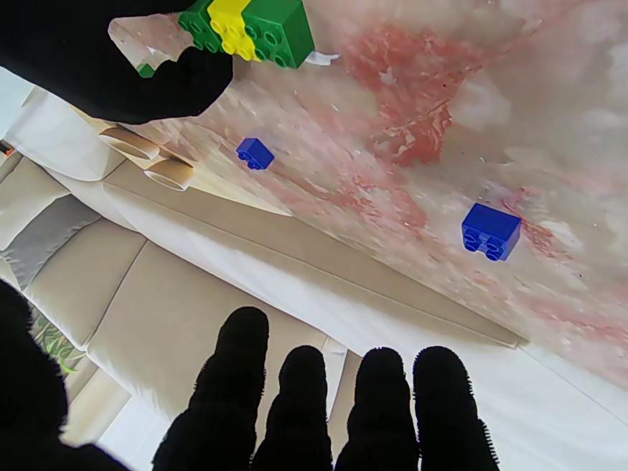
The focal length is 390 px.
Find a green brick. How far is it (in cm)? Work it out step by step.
Position in the image: (278, 31)
Edges: (253, 40), (308, 25)
Apparent size = √((308 − 253)² + (40 − 25)²) = 57 px
True size ≈ 3.4 cm
Depth = focal length × true size / apparent size = 390 × 3.4 / 57 = 23.3 cm
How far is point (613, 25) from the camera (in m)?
0.13
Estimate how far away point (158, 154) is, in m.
0.74
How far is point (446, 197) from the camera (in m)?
0.29
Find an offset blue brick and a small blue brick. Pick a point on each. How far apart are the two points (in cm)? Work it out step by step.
Offset blue brick: at (252, 151), depth ≈ 41.4 cm
Small blue brick: at (489, 225), depth ≈ 26.3 cm
Gap across the image ≈ 18.9 cm
Depth gap = 41.4 − 26.3 = 15.1 cm
Total distance = √(gap across the image² + depth gap²) = √(18.9² + 15.1²) = 24.2 cm
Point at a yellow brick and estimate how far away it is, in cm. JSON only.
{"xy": [227, 22], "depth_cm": 23.8}
